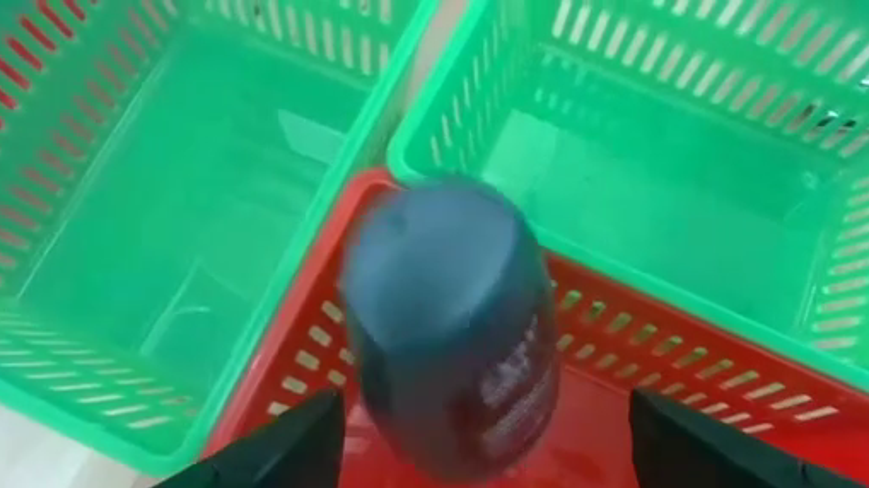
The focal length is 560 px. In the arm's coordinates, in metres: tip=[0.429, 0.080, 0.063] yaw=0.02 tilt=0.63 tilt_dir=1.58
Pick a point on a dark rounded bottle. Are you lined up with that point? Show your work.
Dark rounded bottle: pixel (451, 325)
Spot straight below the gripper: (496, 408)
Error right in the picture ≈ -0.009 m
Error up in the picture ≈ 0.006 m
Picture right, in the arm's axes = (cos(yaw), sin(yaw)) = (cos(0.02), sin(0.02)) = (1.000, 0.020)
Picture up, in the arm's axes = (-sin(yaw), cos(yaw)) = (-0.020, 1.000)
Move = error right · picture right + error up · picture up = -0.009 · (1.000, 0.020) + 0.006 · (-0.020, 1.000) = (-0.009, 0.006) m
New position = tip + move = (0.429, 0.080) + (-0.009, 0.006) = (0.420, 0.086) m
Distance to move = √((-0.009)² + 0.006²) = 0.011 m
Lined up (within 0.02 m)? 0.011 < 0.02, so yes
